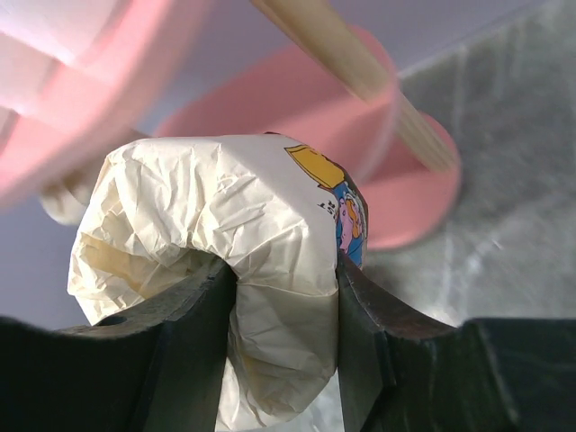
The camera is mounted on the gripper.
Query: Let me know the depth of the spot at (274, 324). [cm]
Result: 11.7
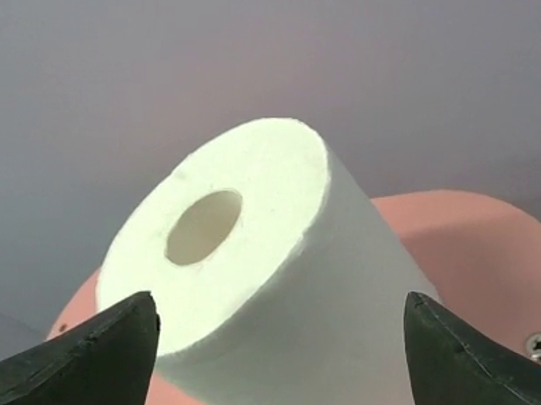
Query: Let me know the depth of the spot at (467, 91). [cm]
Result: 32.5
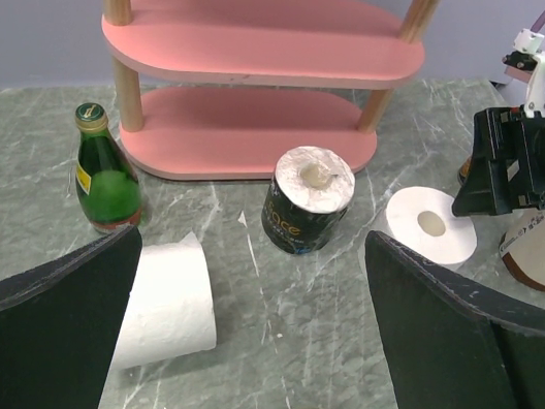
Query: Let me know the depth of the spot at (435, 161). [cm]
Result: 68.6
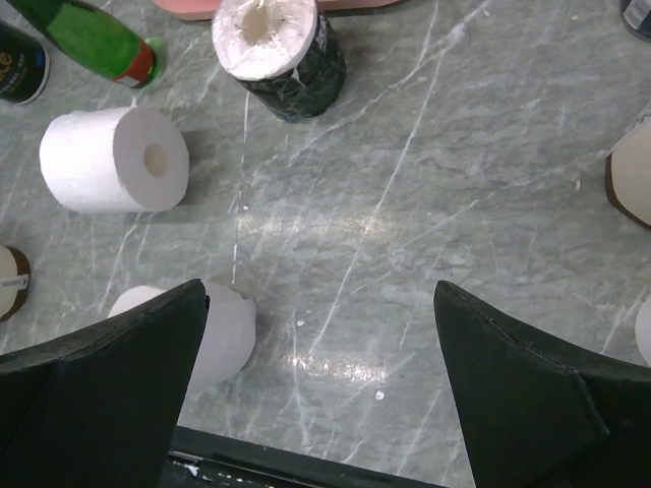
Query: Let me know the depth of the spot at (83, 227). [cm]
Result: 53.0
